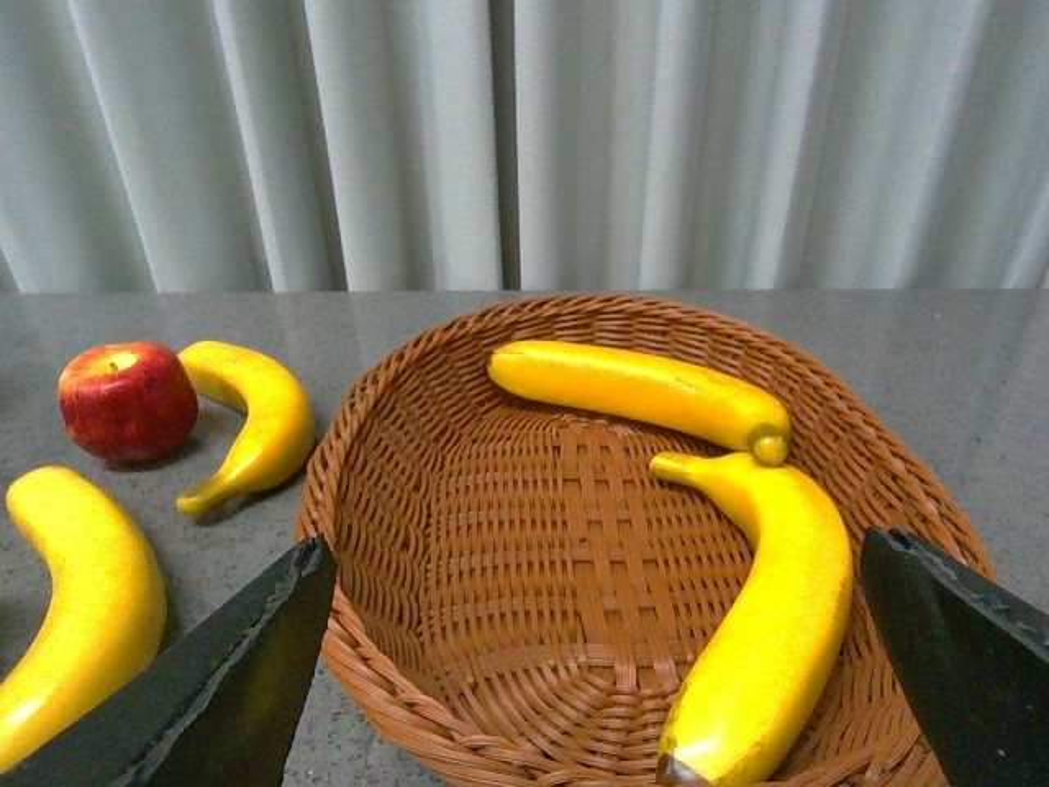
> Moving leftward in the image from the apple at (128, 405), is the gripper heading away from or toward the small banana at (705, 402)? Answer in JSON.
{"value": "away from"}
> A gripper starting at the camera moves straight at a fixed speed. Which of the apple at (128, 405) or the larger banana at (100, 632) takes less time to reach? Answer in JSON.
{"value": "the larger banana"}
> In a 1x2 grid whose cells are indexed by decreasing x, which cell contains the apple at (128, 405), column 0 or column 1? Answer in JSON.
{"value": "column 1"}
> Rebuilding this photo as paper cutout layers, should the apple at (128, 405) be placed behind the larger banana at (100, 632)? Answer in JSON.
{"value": "yes"}
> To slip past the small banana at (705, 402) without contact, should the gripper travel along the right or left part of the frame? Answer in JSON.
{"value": "left"}
